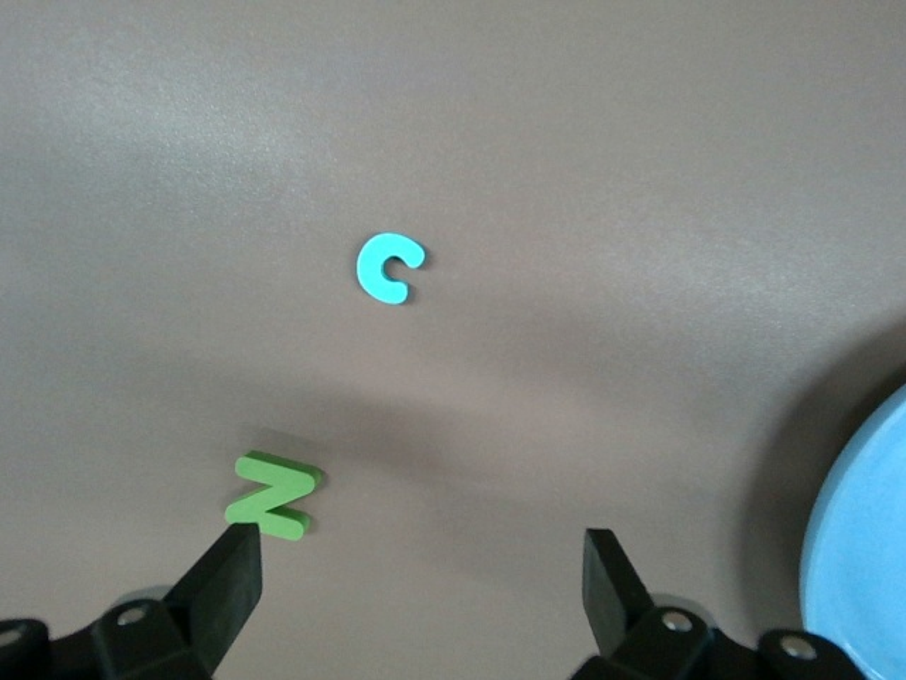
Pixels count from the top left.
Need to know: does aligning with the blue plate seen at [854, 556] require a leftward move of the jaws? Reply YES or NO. NO
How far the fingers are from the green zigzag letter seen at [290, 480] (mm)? Looks like 73 millimeters.
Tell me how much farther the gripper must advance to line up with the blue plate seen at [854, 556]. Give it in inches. 2.1 inches or so.
